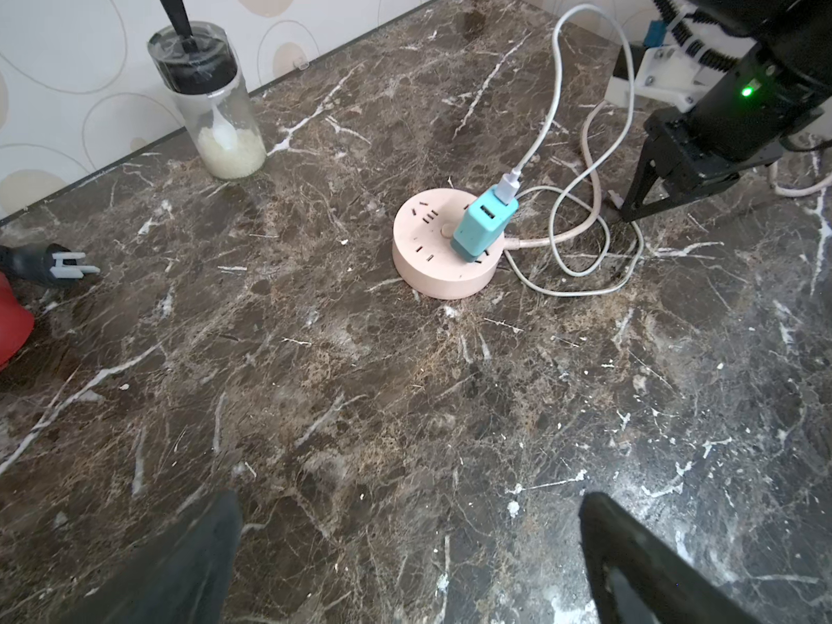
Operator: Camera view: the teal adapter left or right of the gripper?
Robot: In this image, the teal adapter sits on the gripper's right.
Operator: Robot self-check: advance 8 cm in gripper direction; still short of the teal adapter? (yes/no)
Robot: Yes
